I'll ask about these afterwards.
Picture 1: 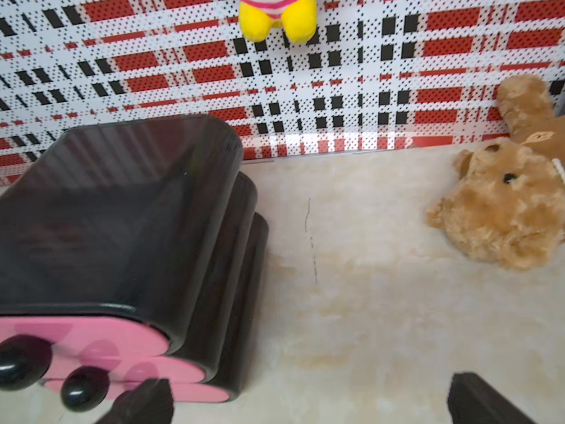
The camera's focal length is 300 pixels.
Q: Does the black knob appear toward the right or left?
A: left
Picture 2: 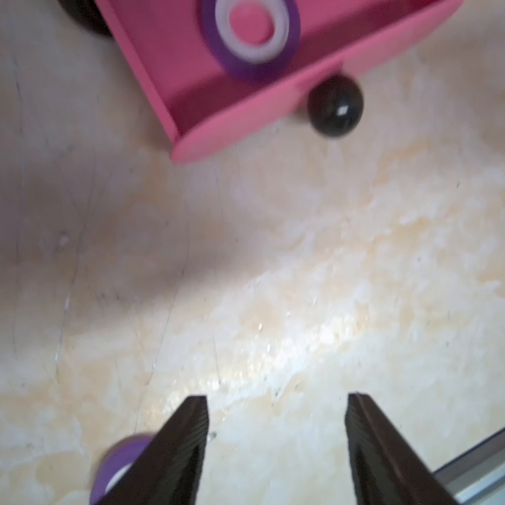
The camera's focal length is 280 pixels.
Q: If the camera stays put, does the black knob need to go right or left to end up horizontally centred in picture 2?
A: left
